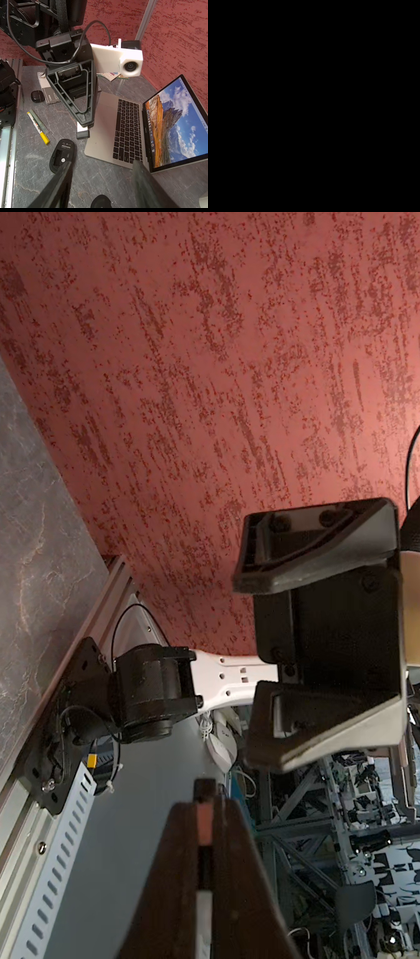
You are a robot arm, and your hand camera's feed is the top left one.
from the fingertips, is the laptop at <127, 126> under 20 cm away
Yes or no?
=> no
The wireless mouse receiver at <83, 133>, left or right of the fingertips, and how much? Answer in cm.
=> left by 2.0 cm
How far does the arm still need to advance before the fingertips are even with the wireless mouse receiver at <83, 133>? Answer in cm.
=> 3.8 cm
